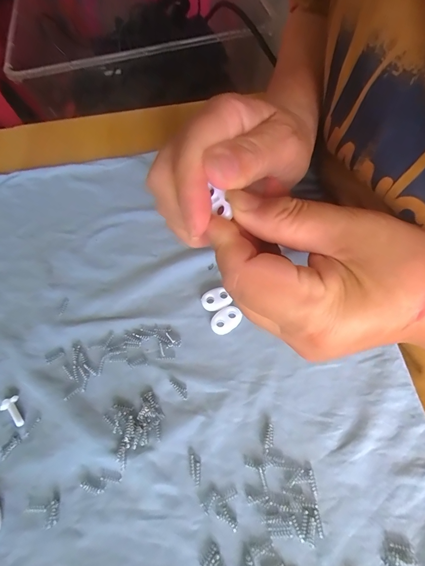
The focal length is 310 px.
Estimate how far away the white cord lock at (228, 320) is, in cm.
21.2
